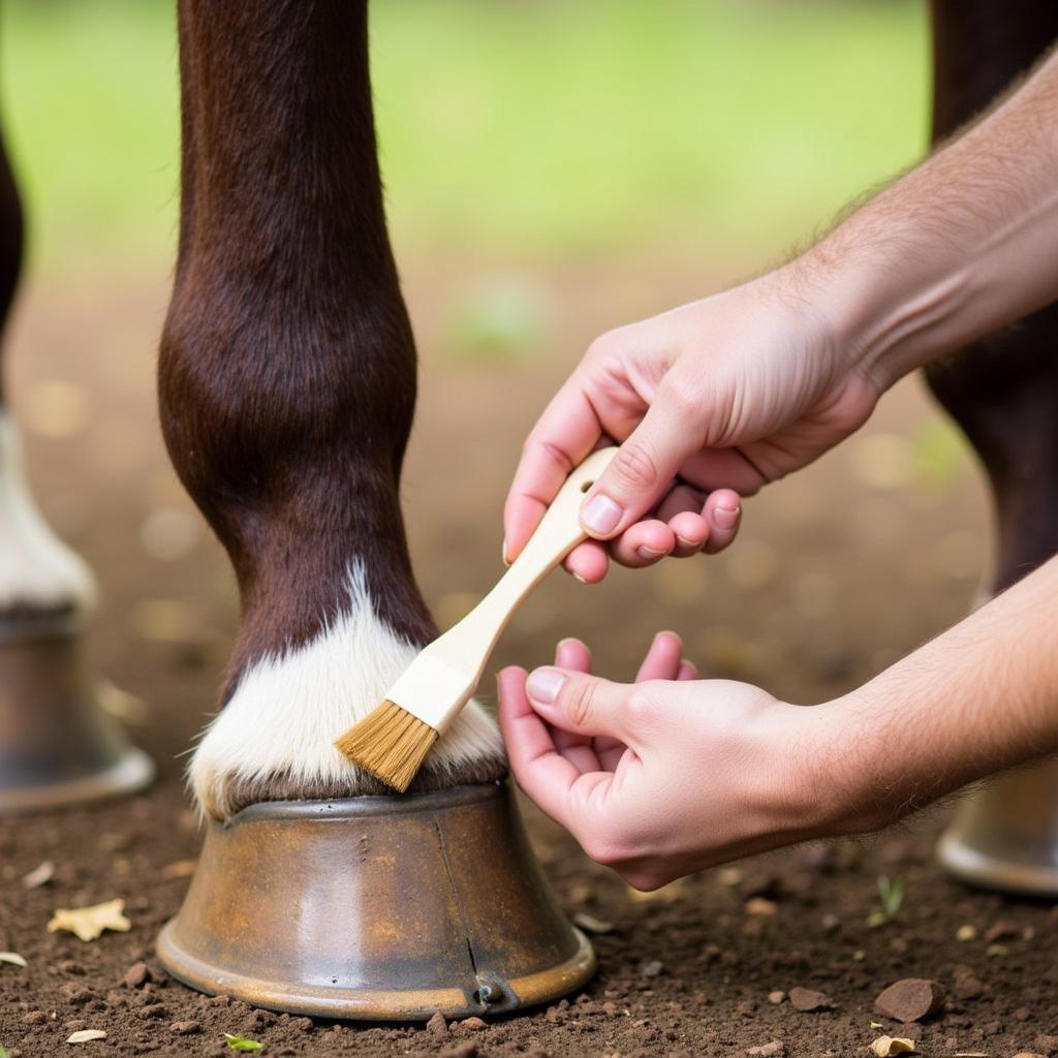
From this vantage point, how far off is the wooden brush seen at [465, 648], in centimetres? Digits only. 90.5
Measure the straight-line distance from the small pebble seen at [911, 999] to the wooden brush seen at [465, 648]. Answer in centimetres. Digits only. 21.7
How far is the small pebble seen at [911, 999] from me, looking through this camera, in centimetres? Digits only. 91.2
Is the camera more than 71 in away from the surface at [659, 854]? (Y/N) N
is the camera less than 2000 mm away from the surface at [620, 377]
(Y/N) Y
